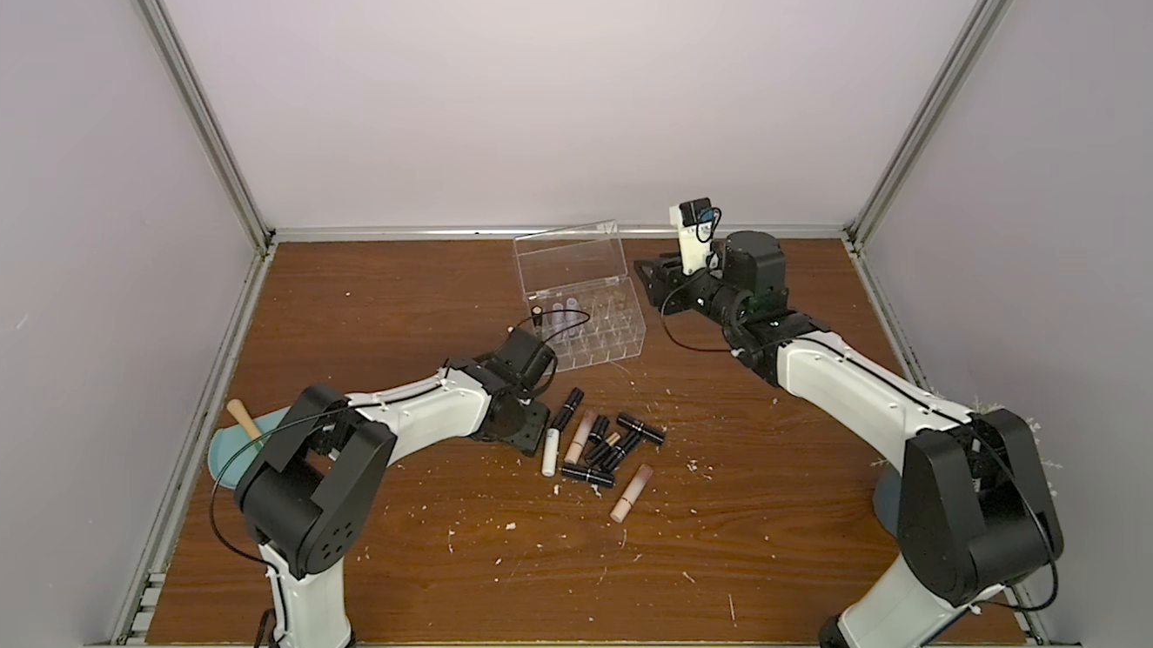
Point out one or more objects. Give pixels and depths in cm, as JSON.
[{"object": "black lipstick", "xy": [609, 464], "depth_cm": 91.7}, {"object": "black lipstick", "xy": [575, 397], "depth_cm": 98.7}]
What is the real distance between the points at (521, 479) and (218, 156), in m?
0.756
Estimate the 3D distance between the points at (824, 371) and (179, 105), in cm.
101.1
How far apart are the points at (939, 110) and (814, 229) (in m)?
0.327
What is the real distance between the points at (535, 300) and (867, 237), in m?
0.705
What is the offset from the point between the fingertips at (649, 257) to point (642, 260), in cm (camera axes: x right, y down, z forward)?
-1.6, 0.5, -3.2
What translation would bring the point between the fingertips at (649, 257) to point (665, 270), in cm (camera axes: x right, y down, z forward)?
-0.1, 2.1, -10.3
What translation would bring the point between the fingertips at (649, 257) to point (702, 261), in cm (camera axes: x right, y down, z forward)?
4.8, 0.9, -9.7
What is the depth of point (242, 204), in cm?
118.3
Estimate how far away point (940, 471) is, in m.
0.460
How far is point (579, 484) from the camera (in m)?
0.910
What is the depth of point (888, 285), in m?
1.213
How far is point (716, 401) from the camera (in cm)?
100.7
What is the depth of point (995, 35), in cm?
91.8
